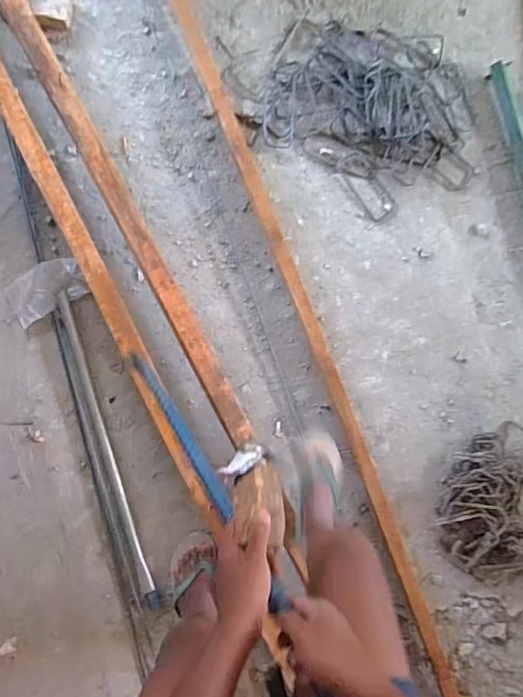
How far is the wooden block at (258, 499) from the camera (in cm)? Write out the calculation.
Edge pixels: (267, 461), (274, 553)
Actual size ≈ 11.7 cm
Size in pixels = √((274 − 267)² + (553 − 461)²) = 92 px
Focal length ≈ 470 px
Distance from the camera = focal length × actual size ÷ size in pixels = 470 × 11.7 ÷ 92 = 59.8 cm
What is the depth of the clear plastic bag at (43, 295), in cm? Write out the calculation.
Edge pixels: (11, 308), (79, 267)
Actual size ≈ 20.4 cm
Size in pixels = √((79 − 11)² + (308 − 267)²) = 79 px
Distance from the camera = focal length × actual size ÷ size in pixels = 470 × 20.4 ÷ 79 = 121.4 cm
